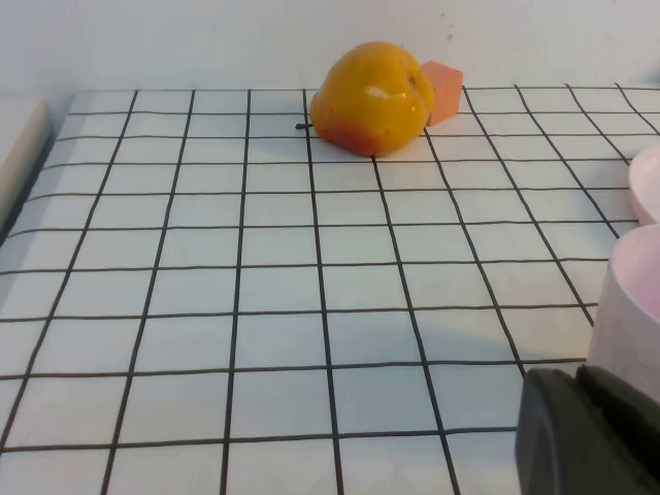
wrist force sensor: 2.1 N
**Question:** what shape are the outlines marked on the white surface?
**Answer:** they're four-sided, like squares in a grid.

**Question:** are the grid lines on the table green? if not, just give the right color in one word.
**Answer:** black

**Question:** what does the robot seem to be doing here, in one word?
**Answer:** grasping

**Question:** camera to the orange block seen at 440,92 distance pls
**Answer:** 51.1 cm

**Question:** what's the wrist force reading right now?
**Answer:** it's 2.1 N

